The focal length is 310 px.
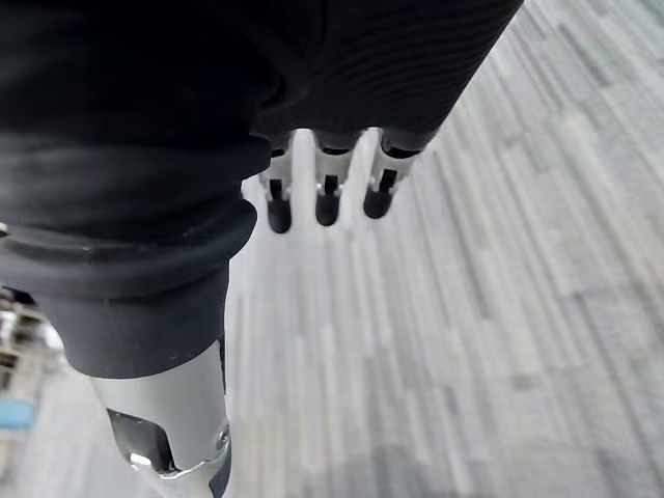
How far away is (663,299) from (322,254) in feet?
2.356

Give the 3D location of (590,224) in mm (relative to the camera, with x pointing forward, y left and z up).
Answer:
(515, -441, 61)

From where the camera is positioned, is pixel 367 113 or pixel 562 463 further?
pixel 562 463

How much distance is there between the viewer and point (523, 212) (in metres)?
0.591

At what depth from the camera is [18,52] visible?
34 millimetres

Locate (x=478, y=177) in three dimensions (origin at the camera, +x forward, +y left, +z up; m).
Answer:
(0.675, -0.335, 0.180)

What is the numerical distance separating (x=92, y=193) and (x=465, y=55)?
0.070 m

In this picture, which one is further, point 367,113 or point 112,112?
point 367,113

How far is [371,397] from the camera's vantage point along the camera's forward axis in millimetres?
697

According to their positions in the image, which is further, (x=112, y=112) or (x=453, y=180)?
(x=453, y=180)

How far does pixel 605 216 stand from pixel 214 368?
2.157 feet

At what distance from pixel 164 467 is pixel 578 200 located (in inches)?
26.77

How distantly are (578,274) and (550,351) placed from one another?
0.132 m

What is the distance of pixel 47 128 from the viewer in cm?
3.5

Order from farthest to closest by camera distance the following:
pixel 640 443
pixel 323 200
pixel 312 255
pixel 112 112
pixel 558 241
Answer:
pixel 312 255
pixel 558 241
pixel 640 443
pixel 323 200
pixel 112 112

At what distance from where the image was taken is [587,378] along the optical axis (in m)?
0.458

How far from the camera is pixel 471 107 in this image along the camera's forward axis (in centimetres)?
74.2

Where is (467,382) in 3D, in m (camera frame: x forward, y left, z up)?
(0.567, -0.261, -0.218)

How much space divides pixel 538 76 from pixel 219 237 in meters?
0.848

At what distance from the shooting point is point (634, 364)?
1.407 feet

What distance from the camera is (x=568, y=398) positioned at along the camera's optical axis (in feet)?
1.530

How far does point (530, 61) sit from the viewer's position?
673mm

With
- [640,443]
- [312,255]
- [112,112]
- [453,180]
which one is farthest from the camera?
[312,255]
